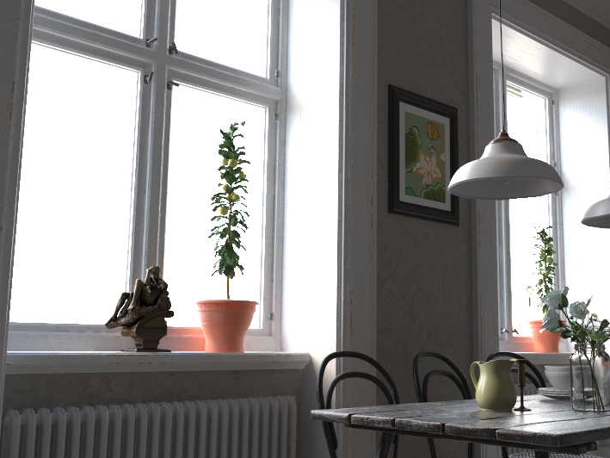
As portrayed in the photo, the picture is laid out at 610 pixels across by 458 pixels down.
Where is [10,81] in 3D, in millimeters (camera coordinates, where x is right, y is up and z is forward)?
(-895, 450, 2373)

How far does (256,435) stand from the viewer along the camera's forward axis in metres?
3.01

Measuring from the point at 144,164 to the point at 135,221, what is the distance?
0.80ft

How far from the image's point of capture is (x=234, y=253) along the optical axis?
125 inches

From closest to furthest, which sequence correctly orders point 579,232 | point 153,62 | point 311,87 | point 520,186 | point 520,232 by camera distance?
1. point 520,186
2. point 153,62
3. point 311,87
4. point 579,232
5. point 520,232

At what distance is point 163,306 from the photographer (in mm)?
2909

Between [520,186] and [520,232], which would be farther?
[520,232]

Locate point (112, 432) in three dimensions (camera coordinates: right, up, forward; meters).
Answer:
(-0.66, -0.70, 2.66)

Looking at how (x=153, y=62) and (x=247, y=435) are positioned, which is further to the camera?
(x=153, y=62)

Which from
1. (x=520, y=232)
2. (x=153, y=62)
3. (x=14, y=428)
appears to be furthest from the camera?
(x=520, y=232)

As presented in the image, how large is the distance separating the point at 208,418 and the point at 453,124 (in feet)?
6.35

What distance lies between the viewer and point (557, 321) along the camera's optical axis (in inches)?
99.5

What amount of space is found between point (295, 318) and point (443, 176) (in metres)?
1.06

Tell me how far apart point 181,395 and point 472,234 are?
5.75ft

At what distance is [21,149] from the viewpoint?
7.88 ft

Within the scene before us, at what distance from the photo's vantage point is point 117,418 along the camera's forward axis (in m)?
2.64

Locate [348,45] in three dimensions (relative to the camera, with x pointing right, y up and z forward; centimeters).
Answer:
(20, 82, 340)

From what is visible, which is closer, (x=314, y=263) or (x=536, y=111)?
(x=314, y=263)

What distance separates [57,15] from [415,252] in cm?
185

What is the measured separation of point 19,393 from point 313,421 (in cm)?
123

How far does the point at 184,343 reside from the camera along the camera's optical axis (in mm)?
3142

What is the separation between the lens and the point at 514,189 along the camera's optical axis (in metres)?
2.66

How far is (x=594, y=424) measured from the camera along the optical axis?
2.05 m
